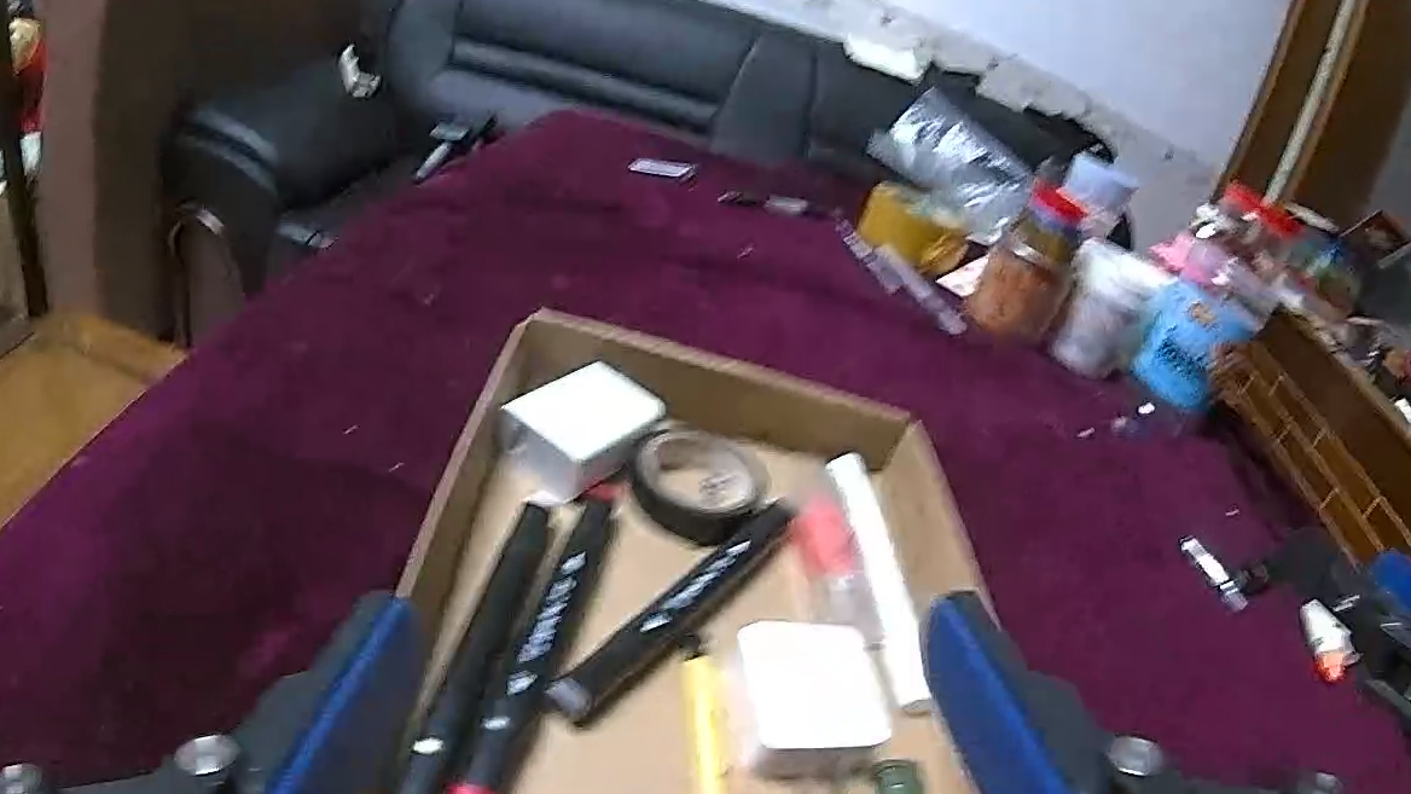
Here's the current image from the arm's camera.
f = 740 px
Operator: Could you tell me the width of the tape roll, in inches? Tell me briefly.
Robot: My estimate is 2.1 in.
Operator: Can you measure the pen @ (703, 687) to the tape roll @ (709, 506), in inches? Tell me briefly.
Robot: 3.1 in
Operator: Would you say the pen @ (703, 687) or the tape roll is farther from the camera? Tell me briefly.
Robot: Farther: the tape roll
